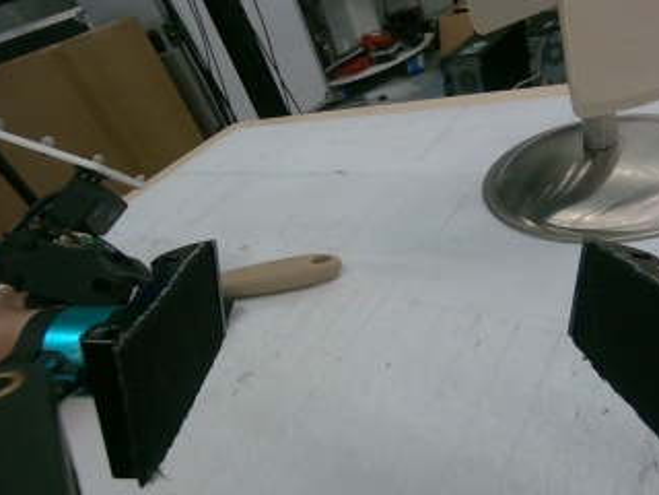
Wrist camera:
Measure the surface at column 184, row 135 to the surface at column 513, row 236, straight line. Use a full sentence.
The straight-line distance between the surface at column 184, row 135 and the surface at column 513, row 236 is 2.03 meters.

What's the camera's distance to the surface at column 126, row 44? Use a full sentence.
From the lens, the surface at column 126, row 44 is about 1.88 meters away.

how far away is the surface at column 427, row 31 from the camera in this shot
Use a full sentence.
Seen from the camera, the surface at column 427, row 31 lies at a depth of 2.85 meters.

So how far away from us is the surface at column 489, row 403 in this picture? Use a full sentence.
Relative to the camera, the surface at column 489, row 403 sits at a depth of 0.18 meters.

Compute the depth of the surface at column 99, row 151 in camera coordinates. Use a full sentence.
From the look of it, the surface at column 99, row 151 is 1.82 meters from the camera.

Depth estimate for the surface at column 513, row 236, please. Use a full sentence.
Looking through the camera, the surface at column 513, row 236 is about 0.26 meters away.

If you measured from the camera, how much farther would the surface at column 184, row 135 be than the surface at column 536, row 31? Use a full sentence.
With the surface at column 536, row 31 set to zero depth, the surface at column 184, row 135 sits at 0.56 meters.

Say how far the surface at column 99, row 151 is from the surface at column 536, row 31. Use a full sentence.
A straight line from the surface at column 99, row 151 to the surface at column 536, row 31 would be 1.70 meters long.

